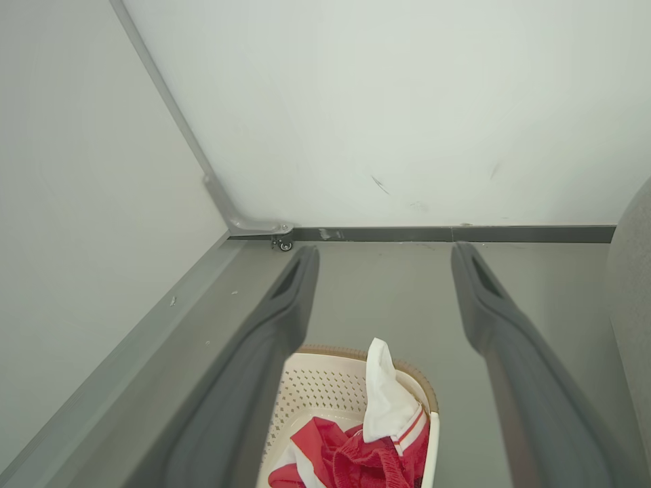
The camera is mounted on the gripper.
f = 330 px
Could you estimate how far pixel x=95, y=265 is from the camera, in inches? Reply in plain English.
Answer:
The distance between the lens and pixel x=95, y=265 is 29.2in.
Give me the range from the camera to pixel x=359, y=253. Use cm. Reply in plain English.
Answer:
Looking through the camera, pixel x=359, y=253 is about 91.3cm away.
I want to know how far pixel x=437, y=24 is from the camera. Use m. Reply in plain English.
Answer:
From the lens, pixel x=437, y=24 is about 0.561m away.
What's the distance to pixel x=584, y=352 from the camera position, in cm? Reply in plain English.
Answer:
The z-distance from the camera to pixel x=584, y=352 is 51.7cm.
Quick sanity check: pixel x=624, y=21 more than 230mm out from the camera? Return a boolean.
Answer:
true
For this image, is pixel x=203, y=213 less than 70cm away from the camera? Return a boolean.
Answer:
false
